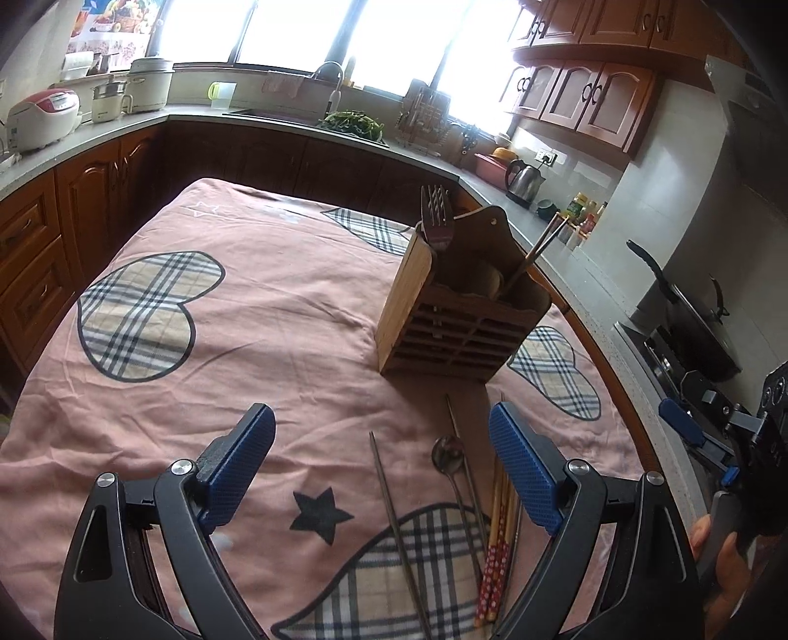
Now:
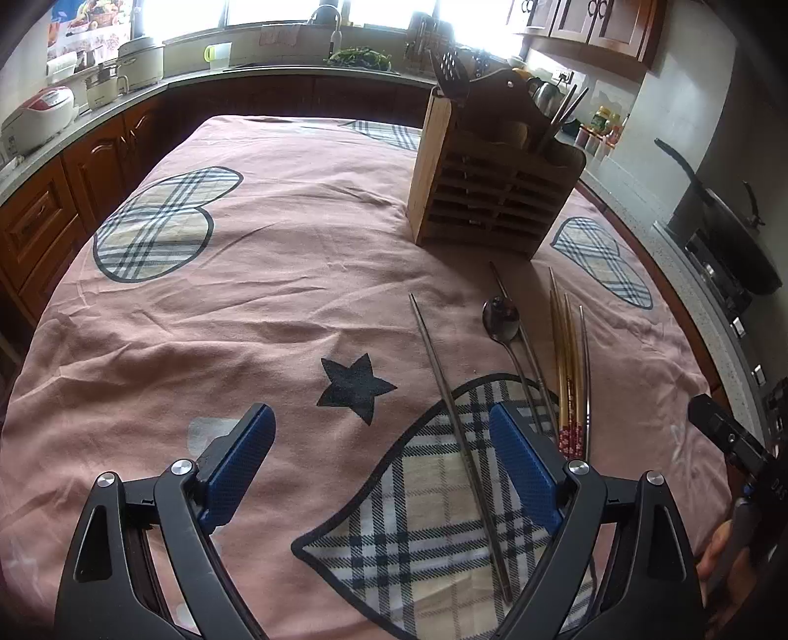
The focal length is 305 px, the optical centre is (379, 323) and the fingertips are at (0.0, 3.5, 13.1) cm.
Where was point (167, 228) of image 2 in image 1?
[150, 324]
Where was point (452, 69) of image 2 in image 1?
[440, 211]
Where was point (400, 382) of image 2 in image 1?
[357, 512]
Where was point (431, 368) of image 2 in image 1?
[383, 499]
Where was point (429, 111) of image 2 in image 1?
[411, 247]
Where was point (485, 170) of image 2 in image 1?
[453, 318]
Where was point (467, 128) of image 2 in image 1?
[443, 279]
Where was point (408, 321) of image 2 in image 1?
[367, 458]
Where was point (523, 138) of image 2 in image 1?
[495, 287]
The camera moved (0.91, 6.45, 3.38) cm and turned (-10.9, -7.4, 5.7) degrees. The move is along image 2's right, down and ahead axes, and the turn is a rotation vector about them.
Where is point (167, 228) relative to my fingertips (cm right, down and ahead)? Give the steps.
Same point in image 1: (150, 324)
Lens distortion: too large to triangulate
Depth by eye: about 22.9 cm
Right of the camera: about -20.3 cm
Down from the camera: about -9.0 cm
Offset = (right, down, depth) - fingertips = (-20.3, -9.0, 22.9) - (0.0, 3.5, 13.1) = (-20.3, -12.5, 9.8) cm
Between the fingers? no
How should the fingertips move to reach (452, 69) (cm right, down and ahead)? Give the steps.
Same point in image 1: (440, 211)
Lens distortion: too large to triangulate
Depth by eye: about 17.9 cm
Right of the camera: about 6.0 cm
Down from the camera: about -20.7 cm
Offset = (right, down, depth) - fingertips = (6.0, -20.7, 17.9) - (0.0, 3.5, 13.1) = (6.0, -24.2, 4.8) cm
Between the fingers? no
